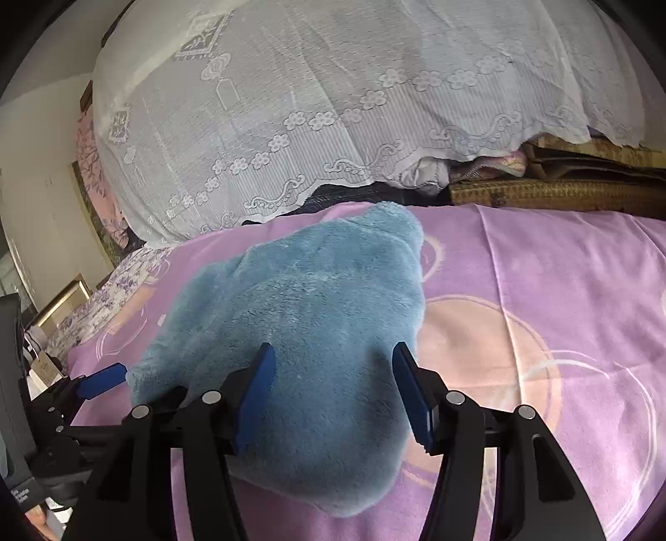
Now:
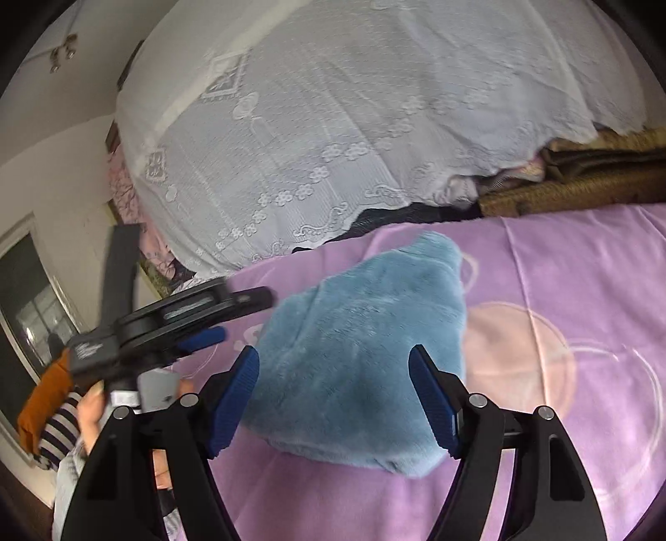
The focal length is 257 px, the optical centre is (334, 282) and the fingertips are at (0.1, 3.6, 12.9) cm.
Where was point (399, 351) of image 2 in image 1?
[326, 346]
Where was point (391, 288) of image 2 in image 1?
[330, 264]
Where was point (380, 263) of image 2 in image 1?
[321, 233]
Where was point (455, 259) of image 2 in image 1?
[415, 239]
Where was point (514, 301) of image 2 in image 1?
[485, 297]
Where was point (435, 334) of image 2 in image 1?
[379, 329]
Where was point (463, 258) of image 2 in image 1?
[426, 240]
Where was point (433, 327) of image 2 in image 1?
[378, 319]
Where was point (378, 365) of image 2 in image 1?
[294, 362]
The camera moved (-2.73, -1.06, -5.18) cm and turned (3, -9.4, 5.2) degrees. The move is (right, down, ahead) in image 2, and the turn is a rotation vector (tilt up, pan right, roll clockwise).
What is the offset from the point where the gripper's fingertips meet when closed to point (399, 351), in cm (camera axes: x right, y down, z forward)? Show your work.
Same point in image 1: (326, 346)
Lens distortion: too large to triangulate
Depth by eye ≈ 17.8 cm
Right of the camera ≈ 4.7 cm
Down from the camera ≈ 5.0 cm
Offset = (right, down, depth) - fingertips = (4.7, 5.0, 17.8) - (0.1, 3.6, 12.9) = (4.6, 1.4, 4.9) cm
Is that point where the fingertips would close? no
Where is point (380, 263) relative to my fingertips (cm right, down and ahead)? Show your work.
Same point in image 1: (321, 233)
Lens distortion: small
Without the rotation = (321, 233) rotated by (-3, 9.4, -5.2) degrees = (359, 246)
Disparity in x = 359 - 380 = -21 px
Pixels from centre = 359 - 334 = 25 px
Depth = (focal length · move right - pixels from centre · move ahead) / disparity = (257 · (-2.73) - 25 · (-5.18)) / (-21) = (-701.61 - (-129.5)) / (-21) = -572.11 / (-21) = 27.2 cm
Right of the camera = (x - centre x) · depth / focal length = (380 - 334) · 27.2 / 257 = 4.9 cm
Down from the camera = (y - centre y) · depth / focal length = (263 - 282) · 27.2 / 257 = -2.0 cm
Offset = (right, down, depth) - fingertips = (4.9, -2.0, 27.2) - (0.1, 3.6, 12.9) = (4.8, -5.6, 14.3) cm
Is that point where the fingertips would close? no
